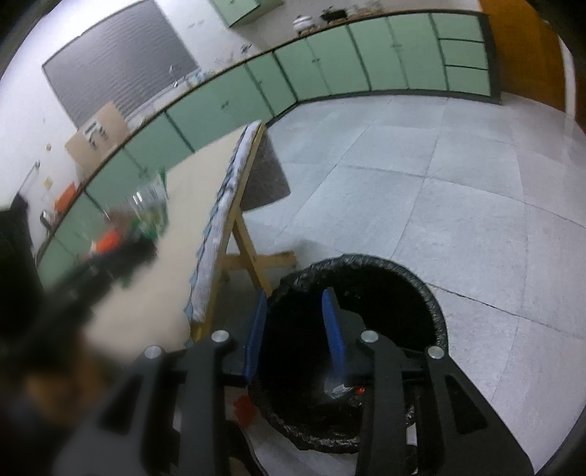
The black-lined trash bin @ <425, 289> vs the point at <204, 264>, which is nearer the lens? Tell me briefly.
It looks like the point at <204, 264> is nearer.
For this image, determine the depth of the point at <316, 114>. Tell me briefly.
Looks like 182.9 cm.
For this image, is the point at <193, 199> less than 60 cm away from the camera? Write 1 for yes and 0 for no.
1
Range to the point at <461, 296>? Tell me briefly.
50.9 cm from the camera.
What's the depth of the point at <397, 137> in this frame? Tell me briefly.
Roughly 110.6 cm.
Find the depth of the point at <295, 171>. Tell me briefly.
Estimated at 128.7 cm.
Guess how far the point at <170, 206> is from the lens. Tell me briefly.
About 40.1 cm from the camera.
